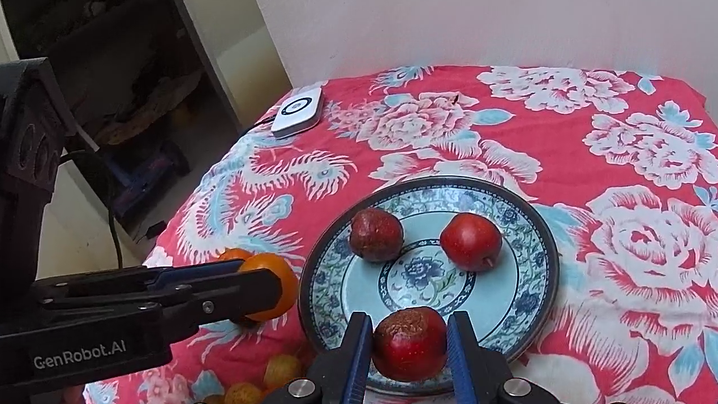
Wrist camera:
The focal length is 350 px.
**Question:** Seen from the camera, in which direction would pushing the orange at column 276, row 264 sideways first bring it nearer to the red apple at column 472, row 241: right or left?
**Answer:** right

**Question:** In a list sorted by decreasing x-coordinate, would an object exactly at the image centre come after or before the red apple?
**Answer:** after

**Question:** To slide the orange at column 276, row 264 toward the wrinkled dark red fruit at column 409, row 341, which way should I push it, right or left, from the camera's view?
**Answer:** right

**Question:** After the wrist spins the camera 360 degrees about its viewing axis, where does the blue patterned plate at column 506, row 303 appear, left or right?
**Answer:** right

